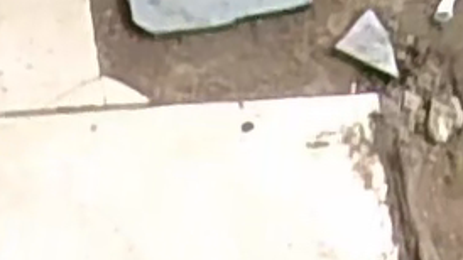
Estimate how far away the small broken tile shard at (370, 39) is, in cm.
104.3
